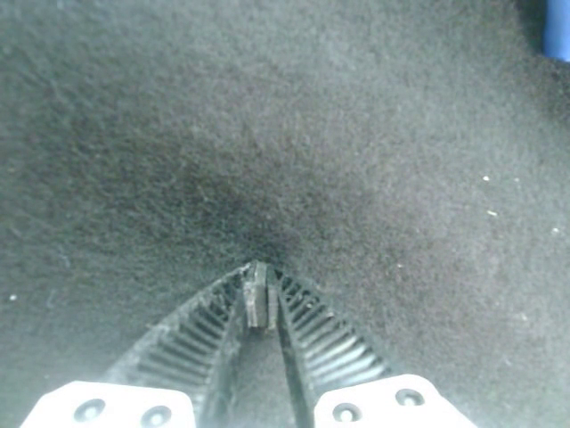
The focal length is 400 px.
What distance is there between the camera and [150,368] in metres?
0.09

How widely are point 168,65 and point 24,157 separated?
50mm

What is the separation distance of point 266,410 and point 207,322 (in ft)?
0.22

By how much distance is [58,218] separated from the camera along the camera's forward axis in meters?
0.12

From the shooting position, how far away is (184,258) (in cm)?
14.2

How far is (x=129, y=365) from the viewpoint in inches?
3.45

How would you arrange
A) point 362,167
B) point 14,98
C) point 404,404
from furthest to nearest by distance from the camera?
point 362,167
point 14,98
point 404,404

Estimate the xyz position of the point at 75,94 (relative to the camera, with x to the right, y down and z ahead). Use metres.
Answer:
(-0.065, -0.035, 0.118)

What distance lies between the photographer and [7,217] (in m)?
0.12

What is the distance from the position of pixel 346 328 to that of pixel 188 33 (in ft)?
0.33

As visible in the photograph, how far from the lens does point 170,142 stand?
136 mm

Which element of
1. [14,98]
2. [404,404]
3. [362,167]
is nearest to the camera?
[404,404]

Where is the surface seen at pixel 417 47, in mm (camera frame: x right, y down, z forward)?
(43, -61, 147)

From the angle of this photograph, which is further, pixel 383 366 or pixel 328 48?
pixel 328 48

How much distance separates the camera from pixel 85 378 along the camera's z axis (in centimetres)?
13.5

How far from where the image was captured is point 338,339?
0.10 metres

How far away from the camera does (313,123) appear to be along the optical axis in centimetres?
15.0

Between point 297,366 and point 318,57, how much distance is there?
10.4 centimetres

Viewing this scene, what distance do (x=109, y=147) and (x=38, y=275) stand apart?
4.5 centimetres

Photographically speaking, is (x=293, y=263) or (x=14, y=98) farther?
(x=293, y=263)

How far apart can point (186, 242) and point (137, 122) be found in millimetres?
43

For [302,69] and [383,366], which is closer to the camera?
[383,366]

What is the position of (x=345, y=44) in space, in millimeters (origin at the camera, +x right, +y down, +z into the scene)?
(16, -60, 142)
